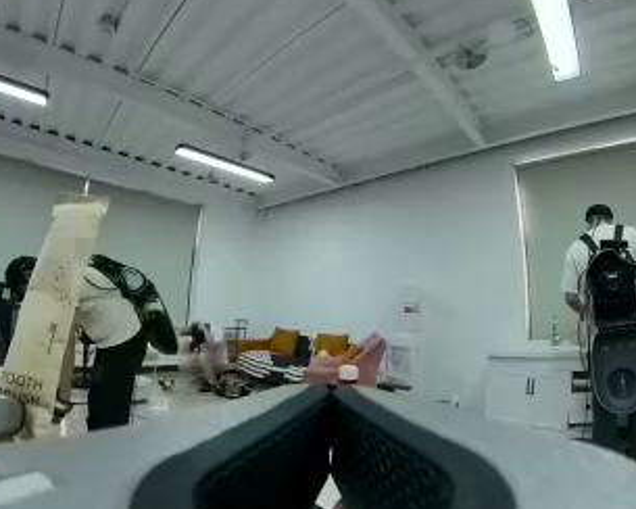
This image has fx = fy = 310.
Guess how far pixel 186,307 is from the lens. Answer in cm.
484.0 cm.

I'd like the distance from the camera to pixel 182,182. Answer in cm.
469.4 cm.

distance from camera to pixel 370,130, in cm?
319.3 cm.

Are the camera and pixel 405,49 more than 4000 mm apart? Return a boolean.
False

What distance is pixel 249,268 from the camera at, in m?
5.393 m.

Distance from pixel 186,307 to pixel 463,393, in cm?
406.9 cm.

